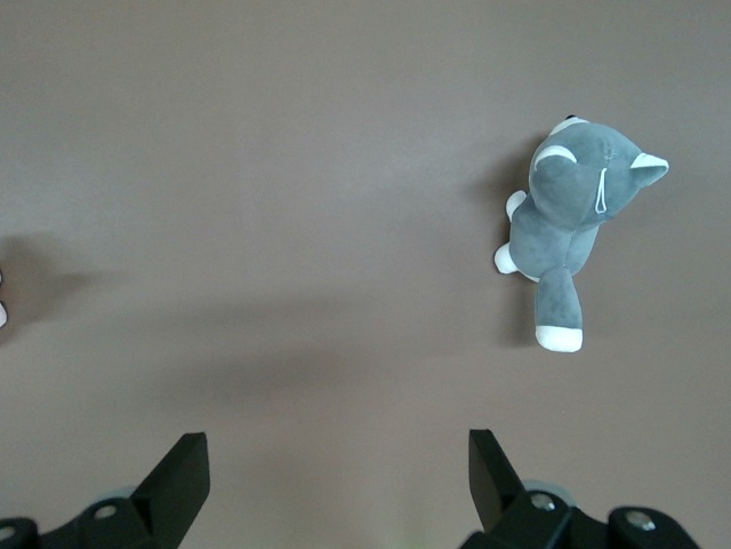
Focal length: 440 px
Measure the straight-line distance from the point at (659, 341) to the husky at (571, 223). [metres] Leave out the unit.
0.285
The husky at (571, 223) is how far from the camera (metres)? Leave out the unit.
0.496
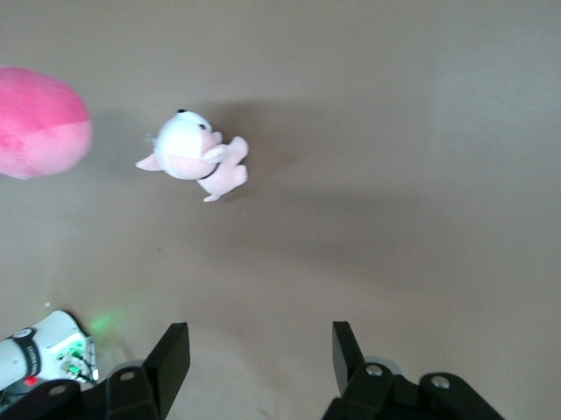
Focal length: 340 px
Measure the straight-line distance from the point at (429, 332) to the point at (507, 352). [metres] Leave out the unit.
0.119
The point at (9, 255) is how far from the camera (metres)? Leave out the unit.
1.092
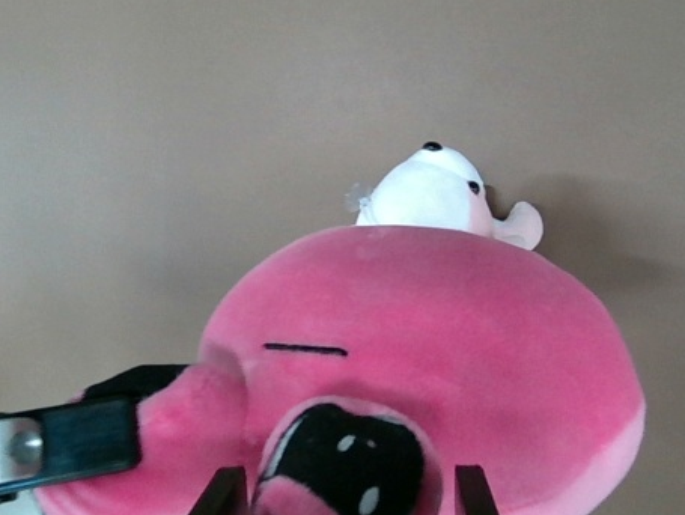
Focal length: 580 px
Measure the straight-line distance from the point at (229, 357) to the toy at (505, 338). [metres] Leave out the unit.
0.091
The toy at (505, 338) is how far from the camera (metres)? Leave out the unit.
0.186
